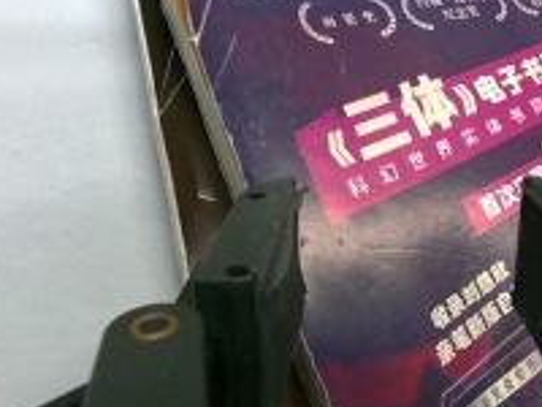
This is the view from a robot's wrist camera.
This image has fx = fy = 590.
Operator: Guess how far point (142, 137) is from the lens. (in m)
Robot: Its depth is about 0.151 meters.
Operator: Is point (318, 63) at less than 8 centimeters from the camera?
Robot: No.
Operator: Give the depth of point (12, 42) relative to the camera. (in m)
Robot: It's roughly 0.155 meters from the lens.
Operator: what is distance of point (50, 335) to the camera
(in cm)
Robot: 12.9 centimeters, roughly.
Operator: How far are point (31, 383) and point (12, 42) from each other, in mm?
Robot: It's about 83 millimeters.
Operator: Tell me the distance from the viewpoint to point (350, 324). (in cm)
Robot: It's roughly 13.0 centimeters from the lens.
